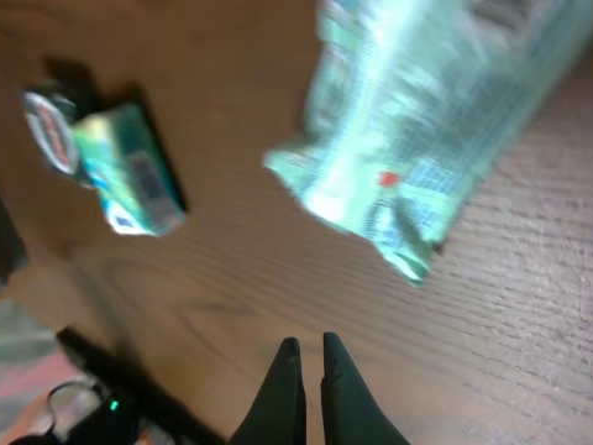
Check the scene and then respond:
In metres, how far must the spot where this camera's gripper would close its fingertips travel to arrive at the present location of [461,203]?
0.077

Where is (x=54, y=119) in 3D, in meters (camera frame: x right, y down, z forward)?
(-0.157, -0.067, 0.260)

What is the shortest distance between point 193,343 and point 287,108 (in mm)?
245

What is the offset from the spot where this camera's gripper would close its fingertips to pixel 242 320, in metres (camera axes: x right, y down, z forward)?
(-0.038, 0.033, 0.181)

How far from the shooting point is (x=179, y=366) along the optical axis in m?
0.392

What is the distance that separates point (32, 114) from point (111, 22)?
0.352 ft

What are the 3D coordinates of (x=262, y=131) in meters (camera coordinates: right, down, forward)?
(-0.016, -0.042, 0.188)

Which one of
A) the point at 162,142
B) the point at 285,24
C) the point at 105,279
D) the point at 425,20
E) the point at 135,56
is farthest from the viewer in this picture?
the point at 105,279

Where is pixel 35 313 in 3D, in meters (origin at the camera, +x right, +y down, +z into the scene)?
(-0.470, 0.164, 0.721)

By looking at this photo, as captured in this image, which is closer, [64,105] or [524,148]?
[524,148]

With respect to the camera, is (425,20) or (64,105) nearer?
(425,20)

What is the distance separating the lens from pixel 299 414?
6.2 centimetres

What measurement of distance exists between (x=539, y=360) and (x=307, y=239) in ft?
0.361

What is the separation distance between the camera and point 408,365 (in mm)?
197

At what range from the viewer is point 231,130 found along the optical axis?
0.654 ft

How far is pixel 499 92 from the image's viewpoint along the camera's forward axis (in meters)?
0.099

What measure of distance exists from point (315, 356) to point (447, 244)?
94 millimetres

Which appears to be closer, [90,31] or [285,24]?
[285,24]

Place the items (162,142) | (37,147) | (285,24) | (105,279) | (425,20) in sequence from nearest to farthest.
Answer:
1. (425,20)
2. (285,24)
3. (162,142)
4. (37,147)
5. (105,279)

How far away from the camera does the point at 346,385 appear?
6.9 cm

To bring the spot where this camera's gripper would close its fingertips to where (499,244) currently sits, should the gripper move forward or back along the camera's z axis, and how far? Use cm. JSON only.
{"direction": "forward", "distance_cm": 4.7}

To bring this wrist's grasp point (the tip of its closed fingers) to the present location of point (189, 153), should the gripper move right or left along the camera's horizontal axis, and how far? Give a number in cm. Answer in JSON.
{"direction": "left", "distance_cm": 6.2}

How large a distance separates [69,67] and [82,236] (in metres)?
0.184

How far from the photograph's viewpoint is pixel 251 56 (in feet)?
0.565

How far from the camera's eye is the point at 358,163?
12.3 cm

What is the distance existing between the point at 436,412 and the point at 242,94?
181mm

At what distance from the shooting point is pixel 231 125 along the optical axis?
0.198 meters
